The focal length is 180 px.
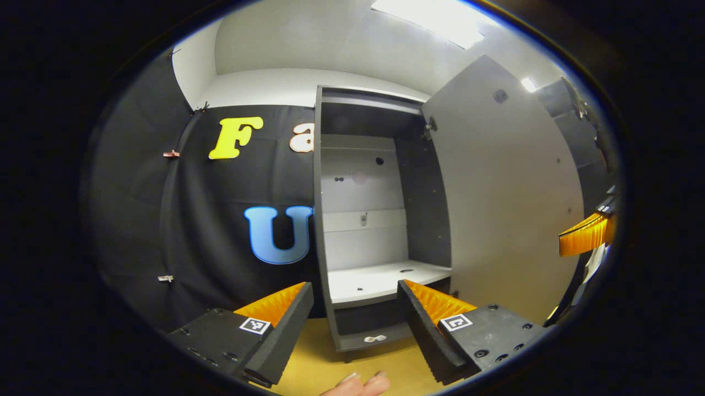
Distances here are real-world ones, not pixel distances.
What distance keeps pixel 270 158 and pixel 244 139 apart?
214 mm

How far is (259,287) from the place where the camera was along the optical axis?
64.2cm

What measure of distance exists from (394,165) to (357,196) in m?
0.238

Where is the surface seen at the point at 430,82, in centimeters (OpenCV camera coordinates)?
(84.8, -142.6, 134.1)

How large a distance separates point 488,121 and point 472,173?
0.157 meters

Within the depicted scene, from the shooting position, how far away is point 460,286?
37.0cm

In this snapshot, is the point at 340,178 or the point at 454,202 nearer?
the point at 454,202

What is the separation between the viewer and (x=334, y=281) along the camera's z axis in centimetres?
46.4

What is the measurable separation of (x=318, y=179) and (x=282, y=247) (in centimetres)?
52.9

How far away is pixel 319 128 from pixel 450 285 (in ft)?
1.995

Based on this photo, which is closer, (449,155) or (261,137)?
(449,155)

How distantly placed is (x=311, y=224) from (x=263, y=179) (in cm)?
34.0

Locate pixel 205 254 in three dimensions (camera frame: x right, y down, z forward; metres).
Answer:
(-0.694, 0.297, 0.585)

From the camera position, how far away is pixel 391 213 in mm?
699

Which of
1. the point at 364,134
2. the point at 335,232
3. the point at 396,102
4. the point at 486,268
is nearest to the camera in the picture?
the point at 486,268

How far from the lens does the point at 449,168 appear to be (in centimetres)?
44.0

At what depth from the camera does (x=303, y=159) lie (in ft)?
2.793

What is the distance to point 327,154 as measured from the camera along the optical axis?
699 millimetres

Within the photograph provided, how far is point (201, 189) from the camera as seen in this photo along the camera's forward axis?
2.109ft

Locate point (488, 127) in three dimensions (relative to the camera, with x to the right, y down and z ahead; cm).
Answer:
(31.7, -19.1, 28.1)

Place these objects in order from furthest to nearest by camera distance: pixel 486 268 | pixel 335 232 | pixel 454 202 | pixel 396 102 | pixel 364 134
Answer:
1. pixel 364 134
2. pixel 335 232
3. pixel 396 102
4. pixel 454 202
5. pixel 486 268

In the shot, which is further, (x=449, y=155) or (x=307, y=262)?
(x=307, y=262)

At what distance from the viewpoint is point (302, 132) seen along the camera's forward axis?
89.1 cm
